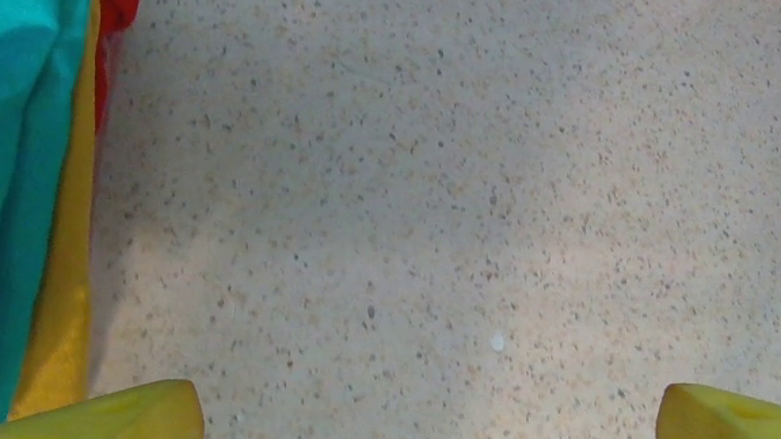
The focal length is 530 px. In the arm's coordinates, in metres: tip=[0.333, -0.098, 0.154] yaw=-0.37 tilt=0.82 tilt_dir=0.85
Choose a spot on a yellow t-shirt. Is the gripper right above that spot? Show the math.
Yellow t-shirt: pixel (68, 287)
Going straight down, the gripper lands at: (314, 386)
Error right in the image ≈ -0.083 m
Error up in the image ≈ 0.030 m
Image right, in the arm's axes = (cos(yaw), sin(yaw)) = (cos(-0.37), sin(-0.37)) = (0.932, -0.362)
Image up, in the arm's axes = (-sin(yaw), cos(yaw)) = (0.362, 0.932)
Move = error right × image right + error up × image up = -0.083 × (0.932, -0.362) + 0.030 × (0.362, 0.932) = (-0.066, 0.058) m
Goal = tip + move = (0.333, -0.098) + (-0.066, 0.058) = (0.267, -0.040) m
Distance to move = √((-0.066)² + 0.058²) = 0.088 m
Lined up (within 0.02 m)? 0.088 ≥ 0.02, so no
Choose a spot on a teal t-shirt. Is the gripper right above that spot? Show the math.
Teal t-shirt: pixel (27, 98)
Going straight down, the gripper lands at: (314, 386)
Error right in the image ≈ -0.095 m
Error up in the image ≈ 0.078 m
Image right, in the arm's axes = (cos(yaw), sin(yaw)) = (cos(-0.37), sin(-0.37)) = (0.932, -0.362)
Image up, in the arm's axes = (-sin(yaw), cos(yaw)) = (0.362, 0.932)
Move = error right × image right + error up × image up = -0.095 × (0.932, -0.362) + 0.078 × (0.362, 0.932) = (-0.060, 0.107) m
Goal = tip + move = (0.333, -0.098) + (-0.060, 0.107) = (0.273, 0.009) m
Distance to move = √((-0.060)² + 0.107²) = 0.123 m
Lined up (within 0.02 m)? 0.123 ≥ 0.02, so no
